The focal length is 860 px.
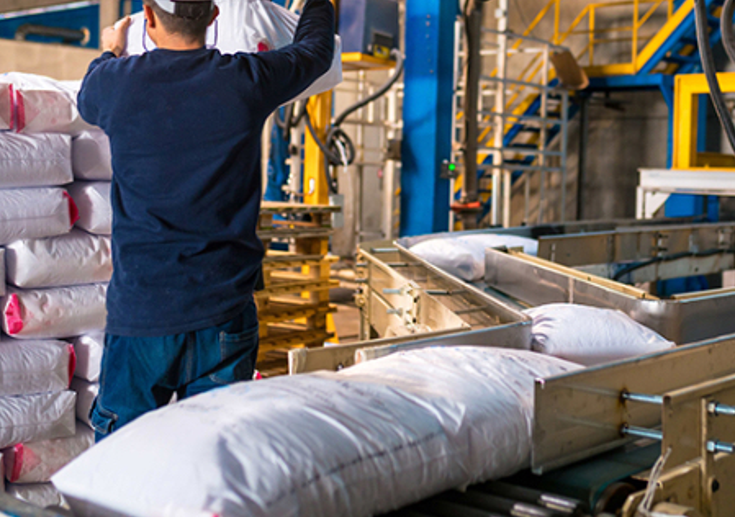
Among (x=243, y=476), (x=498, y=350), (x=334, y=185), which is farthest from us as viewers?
(x=334, y=185)

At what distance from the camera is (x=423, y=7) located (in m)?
7.08

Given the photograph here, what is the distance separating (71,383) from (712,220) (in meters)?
6.02

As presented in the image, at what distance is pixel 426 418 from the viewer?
147 centimetres

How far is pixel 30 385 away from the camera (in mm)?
3023

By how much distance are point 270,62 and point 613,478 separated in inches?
48.7

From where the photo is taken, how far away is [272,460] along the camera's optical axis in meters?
1.25

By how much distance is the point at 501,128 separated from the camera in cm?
1034

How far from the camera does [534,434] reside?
4.73 ft

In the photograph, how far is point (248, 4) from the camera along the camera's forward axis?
99.1 inches

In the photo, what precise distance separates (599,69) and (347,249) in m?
4.56

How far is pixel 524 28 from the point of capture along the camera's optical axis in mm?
13515

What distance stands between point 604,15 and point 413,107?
6.46 meters

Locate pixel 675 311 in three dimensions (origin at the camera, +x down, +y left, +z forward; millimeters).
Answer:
(168, -964, 2658)

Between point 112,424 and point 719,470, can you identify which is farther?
point 112,424

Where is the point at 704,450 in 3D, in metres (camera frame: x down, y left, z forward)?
(0.35, -0.61, 1.55)

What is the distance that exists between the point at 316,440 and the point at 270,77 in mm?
1072

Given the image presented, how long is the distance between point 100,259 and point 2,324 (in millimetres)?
385

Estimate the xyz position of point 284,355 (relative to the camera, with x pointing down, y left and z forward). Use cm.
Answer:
(64, 55, 584)

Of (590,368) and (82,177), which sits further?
(82,177)

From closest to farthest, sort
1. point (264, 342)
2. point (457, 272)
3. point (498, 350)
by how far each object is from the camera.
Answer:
point (498, 350), point (457, 272), point (264, 342)

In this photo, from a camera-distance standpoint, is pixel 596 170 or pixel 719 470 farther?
pixel 596 170

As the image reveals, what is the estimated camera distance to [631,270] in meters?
4.64
